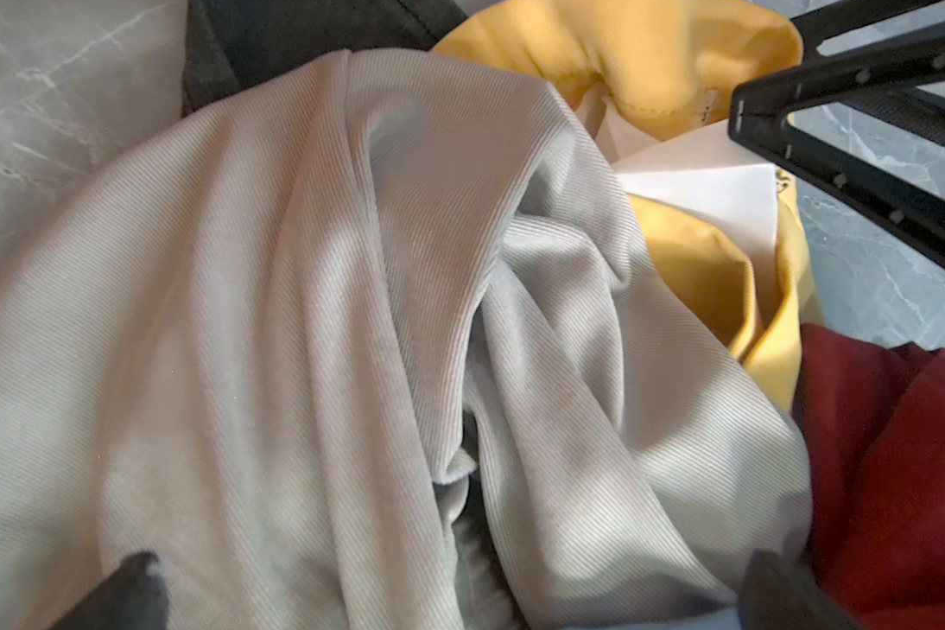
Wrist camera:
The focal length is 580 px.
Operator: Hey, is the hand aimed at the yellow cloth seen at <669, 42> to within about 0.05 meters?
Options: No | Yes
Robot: No
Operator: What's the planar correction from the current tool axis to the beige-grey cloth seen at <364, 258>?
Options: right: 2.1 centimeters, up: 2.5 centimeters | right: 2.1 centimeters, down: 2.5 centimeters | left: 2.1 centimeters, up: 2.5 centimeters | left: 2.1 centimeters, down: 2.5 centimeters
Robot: left: 2.1 centimeters, up: 2.5 centimeters
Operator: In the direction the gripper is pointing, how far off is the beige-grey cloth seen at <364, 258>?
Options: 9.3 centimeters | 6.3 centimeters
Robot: 6.3 centimeters
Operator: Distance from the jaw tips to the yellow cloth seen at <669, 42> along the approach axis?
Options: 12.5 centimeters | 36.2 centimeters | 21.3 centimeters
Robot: 12.5 centimeters
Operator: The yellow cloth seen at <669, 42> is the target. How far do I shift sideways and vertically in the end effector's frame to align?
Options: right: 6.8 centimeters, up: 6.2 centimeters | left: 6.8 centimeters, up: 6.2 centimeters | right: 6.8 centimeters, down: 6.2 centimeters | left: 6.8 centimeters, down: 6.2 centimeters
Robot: right: 6.8 centimeters, up: 6.2 centimeters
